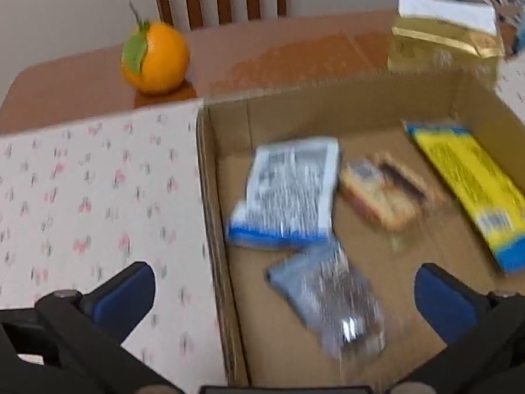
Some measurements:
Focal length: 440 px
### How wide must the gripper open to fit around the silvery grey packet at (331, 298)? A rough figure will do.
~49 millimetres

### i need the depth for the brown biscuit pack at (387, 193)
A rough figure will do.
~317 millimetres

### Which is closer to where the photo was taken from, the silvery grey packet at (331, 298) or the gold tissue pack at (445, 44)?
the silvery grey packet

